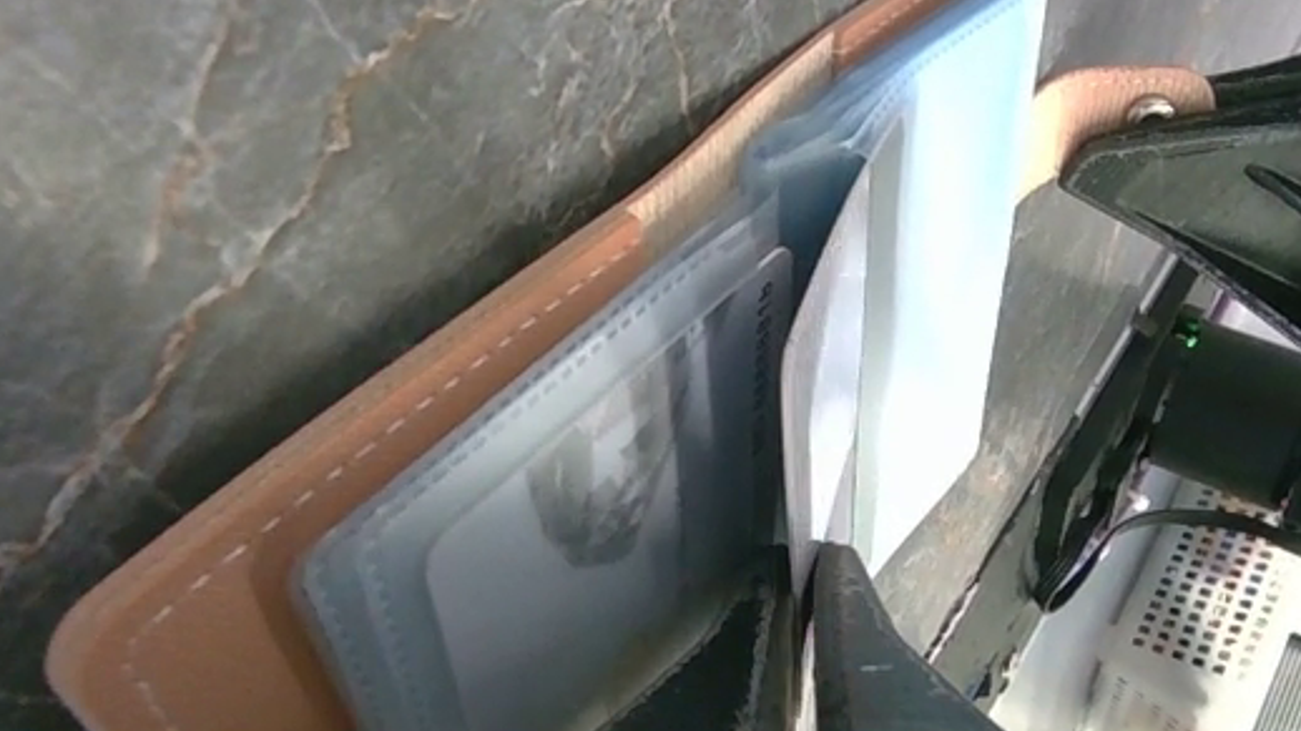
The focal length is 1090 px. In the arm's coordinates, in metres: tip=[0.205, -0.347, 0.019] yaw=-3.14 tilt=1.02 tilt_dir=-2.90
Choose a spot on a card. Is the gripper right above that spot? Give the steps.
Card: at (832, 390)
Spot straight below the gripper: (714, 527)
Error right in the picture ≈ 0.014 m
Error up in the picture ≈ 0.021 m
Picture right, in the arm's axes = (cos(yaw), sin(yaw)) = (cos(-3.14), sin(-3.14)) = (-1.000, -0.002)
Picture up, in the arm's axes = (-sin(yaw), cos(yaw)) = (0.002, -1.000)
Move = error right · picture right + error up · picture up = 0.014 · (-1.000, -0.002) + 0.021 · (0.002, -1.000) = (-0.014, -0.021) m
Target = tip + move = (0.205, -0.347) + (-0.014, -0.021) = (0.191, -0.368) m
Length of the move = √((-0.014)² + (-0.021)²) = 0.025 m
Lined up (within 0.02 m)? 0.025 ≥ 0.02, so no
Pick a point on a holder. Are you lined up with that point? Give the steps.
Holder: at (212, 591)
Spot straight below the gripper: (714, 527)
Error right in the picture ≈ -0.066 m
Error up in the picture ≈ 0.054 m, ignoring height (the point only appears below the landing spot because of the viewpoint)
Picture right, in the arm's axes = (cos(yaw), sin(yaw)) = (cos(-3.14), sin(-3.14)) = (-1.000, -0.002)
Picture up, in the arm's axes = (-sin(yaw), cos(yaw)) = (0.002, -1.000)
Move = error right · picture right + error up · picture up = -0.066 · (-1.000, -0.002) + 0.054 · (0.002, -1.000) = (0.066, -0.054) m
Target = tip + move = (0.205, -0.347) + (0.066, -0.054) = (0.271, -0.401) m
Length of the move = √(0.066² + (-0.054)²) = 0.085 m
Lined up (within 0.02 m)? 0.085 ≥ 0.02, so no
